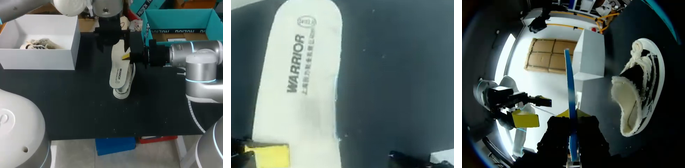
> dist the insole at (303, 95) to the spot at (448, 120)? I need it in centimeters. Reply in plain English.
I get 34.0 cm.
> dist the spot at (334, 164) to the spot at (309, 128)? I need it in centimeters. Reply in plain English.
I get 3.8 cm.
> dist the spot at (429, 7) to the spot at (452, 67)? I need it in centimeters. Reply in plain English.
I get 13.4 cm.
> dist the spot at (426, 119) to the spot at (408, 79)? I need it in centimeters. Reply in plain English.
I get 9.2 cm.
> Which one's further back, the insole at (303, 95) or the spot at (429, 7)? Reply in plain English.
I think the spot at (429, 7).
